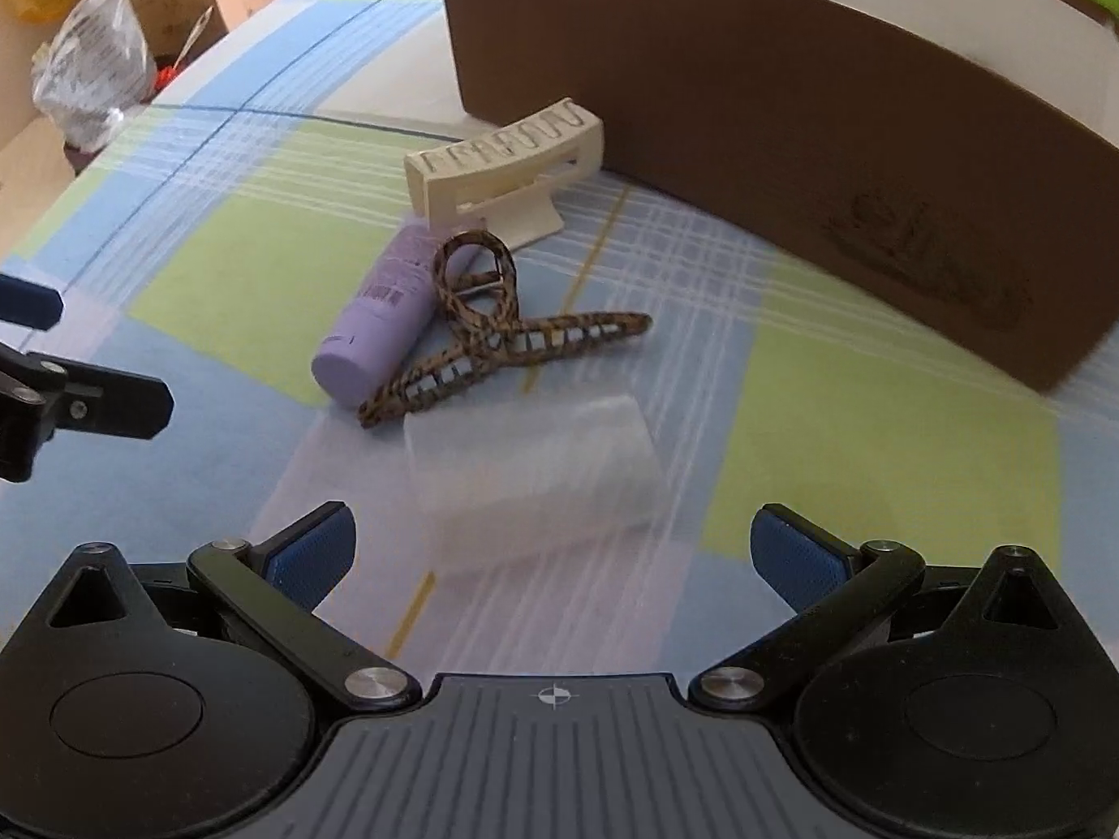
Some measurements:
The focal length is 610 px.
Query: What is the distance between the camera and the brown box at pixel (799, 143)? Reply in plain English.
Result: Close to 214 millimetres.
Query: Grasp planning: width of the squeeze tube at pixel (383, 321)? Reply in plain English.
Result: I'd put it at 30 millimetres.
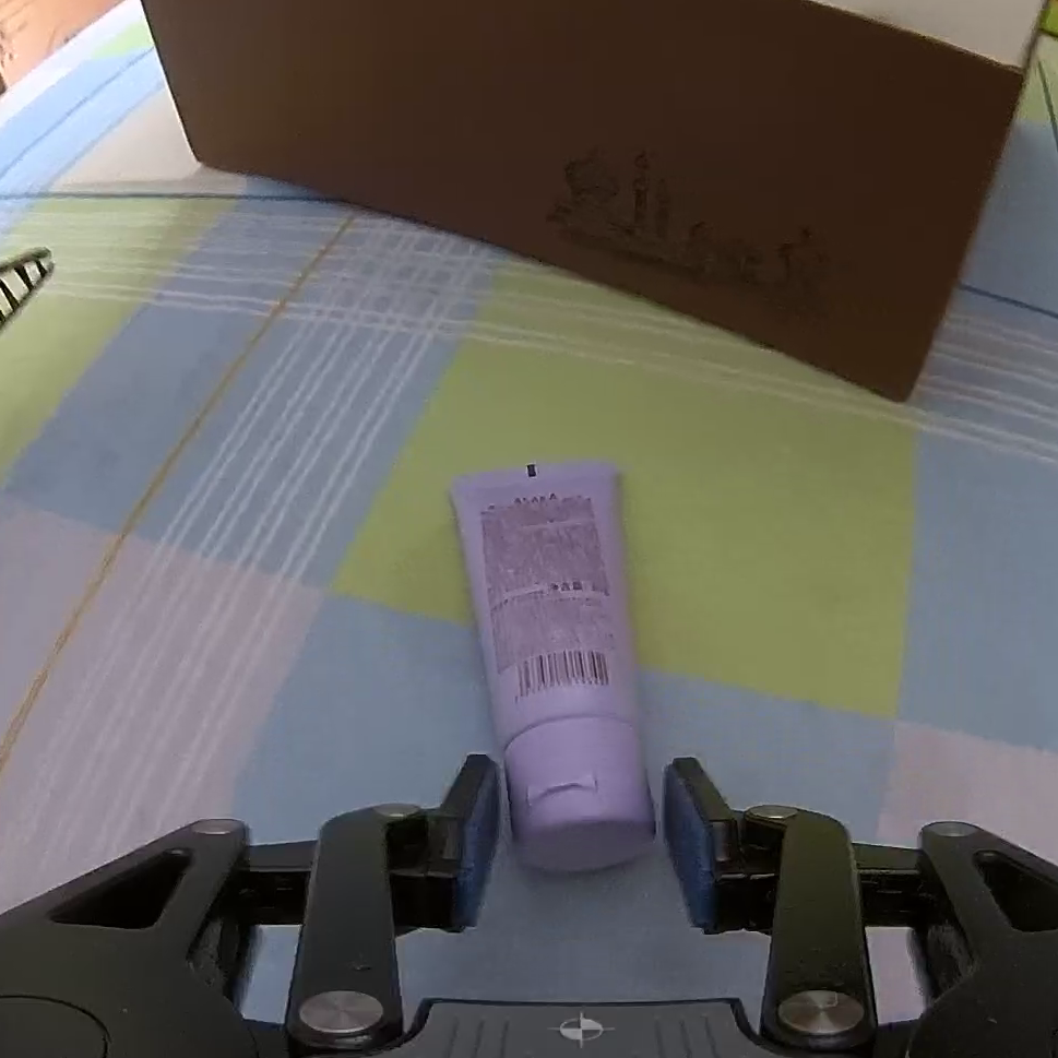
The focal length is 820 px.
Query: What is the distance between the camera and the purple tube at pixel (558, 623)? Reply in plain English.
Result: Close to 153 millimetres.
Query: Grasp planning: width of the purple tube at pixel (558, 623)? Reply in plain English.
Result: I'd put it at 28 millimetres.
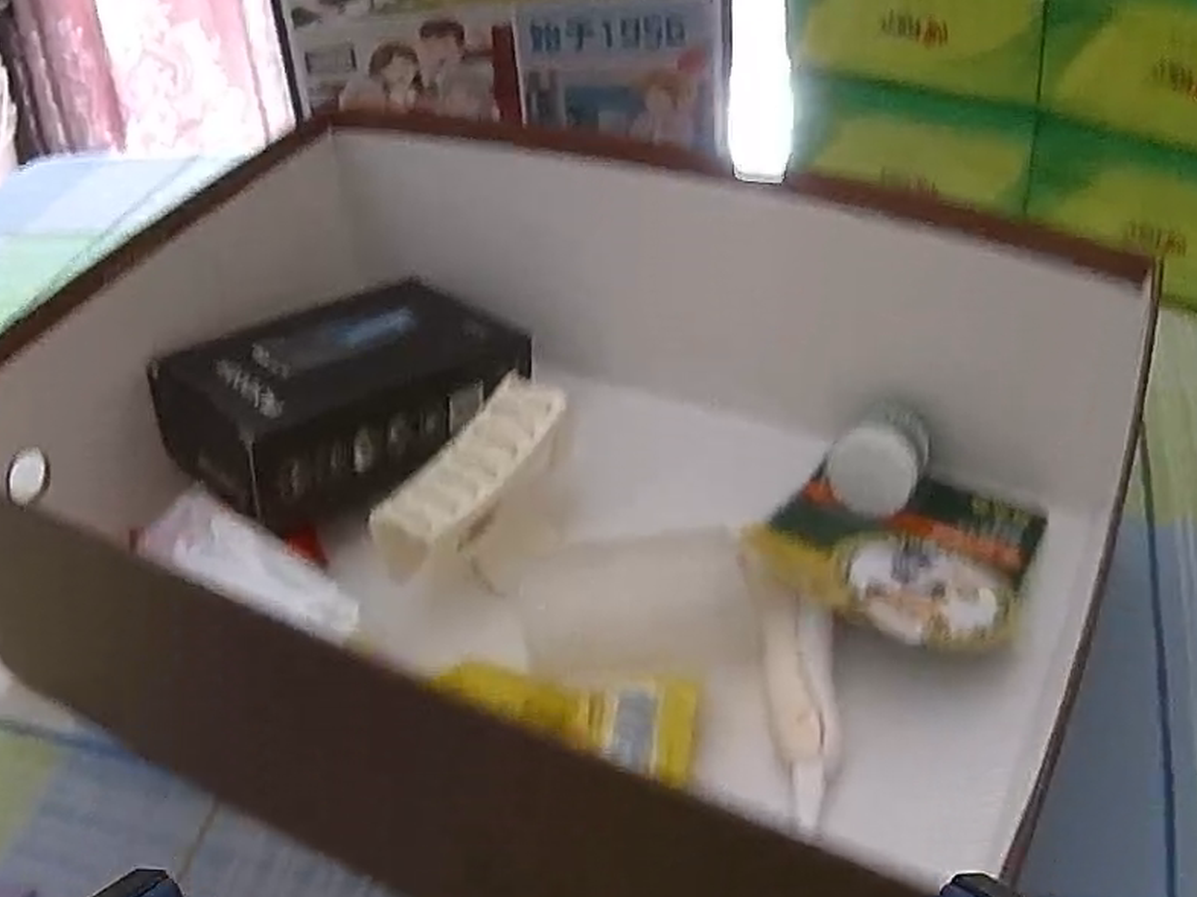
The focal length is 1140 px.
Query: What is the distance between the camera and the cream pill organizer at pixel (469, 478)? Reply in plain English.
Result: Close to 388 millimetres.
